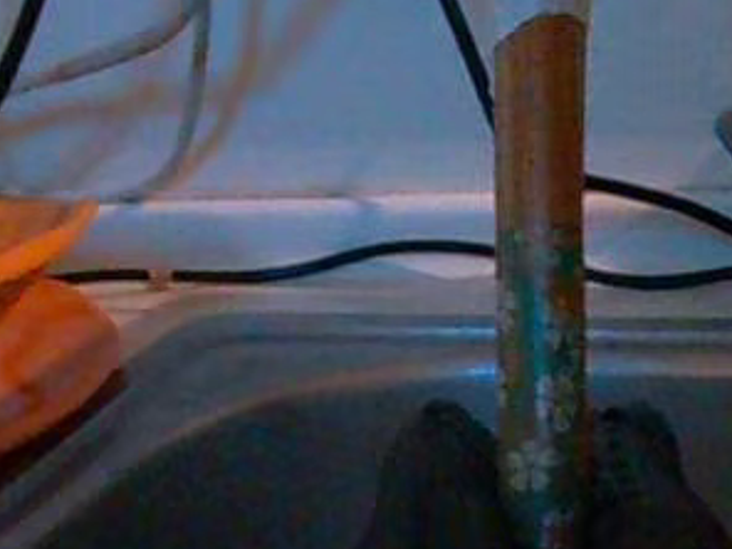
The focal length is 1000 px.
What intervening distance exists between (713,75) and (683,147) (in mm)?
30

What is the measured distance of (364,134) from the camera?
0.46 metres

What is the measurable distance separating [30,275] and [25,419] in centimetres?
4.3

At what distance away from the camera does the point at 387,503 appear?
0.266 feet

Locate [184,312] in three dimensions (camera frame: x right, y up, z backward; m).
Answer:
(-0.076, -0.017, -0.427)

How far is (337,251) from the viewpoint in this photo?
46.6 cm

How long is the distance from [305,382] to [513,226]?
28.6cm

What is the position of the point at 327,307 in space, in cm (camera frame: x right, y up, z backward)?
(-1.7, -1.5, -43.0)

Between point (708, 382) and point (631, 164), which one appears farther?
point (631, 164)

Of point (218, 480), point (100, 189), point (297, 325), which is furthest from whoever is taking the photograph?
point (100, 189)

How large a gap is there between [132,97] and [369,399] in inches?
8.00

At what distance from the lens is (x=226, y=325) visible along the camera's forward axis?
1.375 ft

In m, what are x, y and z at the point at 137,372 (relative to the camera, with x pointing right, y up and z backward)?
(-0.083, -0.036, -0.368)

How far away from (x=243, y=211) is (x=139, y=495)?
0.631ft

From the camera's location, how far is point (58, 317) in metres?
0.39

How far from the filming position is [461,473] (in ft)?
0.27

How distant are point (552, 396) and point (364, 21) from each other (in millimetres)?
379

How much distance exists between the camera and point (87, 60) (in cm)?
47.2

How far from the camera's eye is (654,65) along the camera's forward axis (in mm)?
404

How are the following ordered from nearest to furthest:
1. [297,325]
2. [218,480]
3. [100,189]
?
[218,480] → [297,325] → [100,189]

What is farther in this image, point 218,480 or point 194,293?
point 194,293

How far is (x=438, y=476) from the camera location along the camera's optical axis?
0.08 metres

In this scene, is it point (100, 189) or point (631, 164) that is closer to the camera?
point (631, 164)
